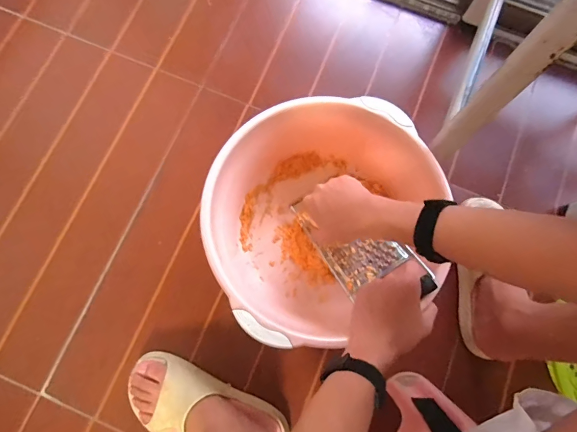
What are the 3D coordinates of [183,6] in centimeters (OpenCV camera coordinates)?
(-21.6, -42.9, 77.2)

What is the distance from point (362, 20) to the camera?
2.621 feet

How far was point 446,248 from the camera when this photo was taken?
0.385 m

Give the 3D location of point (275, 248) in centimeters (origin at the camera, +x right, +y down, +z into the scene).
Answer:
(-2.3, 5.7, 65.9)

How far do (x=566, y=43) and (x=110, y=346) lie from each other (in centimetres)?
74.3

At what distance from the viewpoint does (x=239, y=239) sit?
2.133 feet

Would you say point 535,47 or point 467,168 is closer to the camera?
point 535,47

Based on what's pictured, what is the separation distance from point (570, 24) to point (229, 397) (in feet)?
1.988

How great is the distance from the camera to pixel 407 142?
557 millimetres

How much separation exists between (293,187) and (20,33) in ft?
2.162

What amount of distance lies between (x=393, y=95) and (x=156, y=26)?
20.72 inches

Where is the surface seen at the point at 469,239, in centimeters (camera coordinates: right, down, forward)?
(17.0, 2.2, 35.5)

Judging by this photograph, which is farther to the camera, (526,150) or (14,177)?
(14,177)

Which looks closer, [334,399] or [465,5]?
[334,399]

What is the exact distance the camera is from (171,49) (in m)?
0.757

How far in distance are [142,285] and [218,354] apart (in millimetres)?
188

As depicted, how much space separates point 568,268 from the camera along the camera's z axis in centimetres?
29.3

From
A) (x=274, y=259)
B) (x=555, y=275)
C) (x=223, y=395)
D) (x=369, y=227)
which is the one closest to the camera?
(x=555, y=275)

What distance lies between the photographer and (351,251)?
57.9 centimetres

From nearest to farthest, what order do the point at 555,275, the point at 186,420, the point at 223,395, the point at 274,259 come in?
the point at 555,275
the point at 186,420
the point at 223,395
the point at 274,259

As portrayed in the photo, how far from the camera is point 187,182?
0.721 metres

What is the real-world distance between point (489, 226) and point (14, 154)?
3.019 feet

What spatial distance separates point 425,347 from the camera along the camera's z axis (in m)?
0.635
